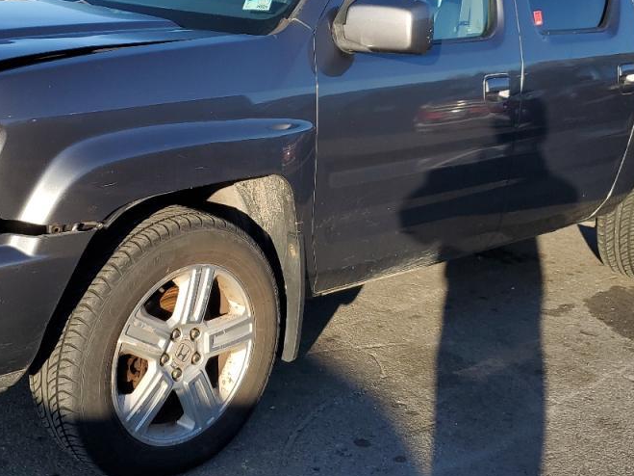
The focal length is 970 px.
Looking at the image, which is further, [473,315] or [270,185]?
[473,315]

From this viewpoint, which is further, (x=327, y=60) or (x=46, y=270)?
(x=327, y=60)

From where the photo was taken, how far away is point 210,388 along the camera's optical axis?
123 inches

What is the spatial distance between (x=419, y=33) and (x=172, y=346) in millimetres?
1262

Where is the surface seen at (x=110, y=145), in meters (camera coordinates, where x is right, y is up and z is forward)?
(-0.57, 0.25, 2.60)

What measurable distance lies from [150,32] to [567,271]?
3.40 meters

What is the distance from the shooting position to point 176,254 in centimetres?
284

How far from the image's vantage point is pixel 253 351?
3.21m

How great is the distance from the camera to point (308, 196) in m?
3.20

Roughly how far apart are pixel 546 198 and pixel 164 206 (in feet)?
6.68

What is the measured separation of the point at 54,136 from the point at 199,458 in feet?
3.91

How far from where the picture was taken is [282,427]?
349 cm

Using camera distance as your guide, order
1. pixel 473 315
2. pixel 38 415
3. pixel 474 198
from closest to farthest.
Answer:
pixel 38 415
pixel 474 198
pixel 473 315

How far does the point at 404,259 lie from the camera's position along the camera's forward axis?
3.78 metres

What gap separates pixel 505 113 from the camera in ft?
12.7

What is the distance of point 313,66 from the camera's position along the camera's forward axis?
3140mm

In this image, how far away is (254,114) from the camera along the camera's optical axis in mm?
2966

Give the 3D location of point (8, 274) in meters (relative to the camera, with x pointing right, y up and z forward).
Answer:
(-0.80, -0.10, 2.45)

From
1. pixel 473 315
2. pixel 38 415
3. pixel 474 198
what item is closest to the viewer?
pixel 38 415

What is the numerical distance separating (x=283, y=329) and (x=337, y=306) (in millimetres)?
1285

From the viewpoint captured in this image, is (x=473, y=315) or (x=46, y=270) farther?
(x=473, y=315)

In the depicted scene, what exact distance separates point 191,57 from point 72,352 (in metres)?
0.93

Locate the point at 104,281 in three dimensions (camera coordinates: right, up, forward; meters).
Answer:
(-0.60, -0.12, 2.69)
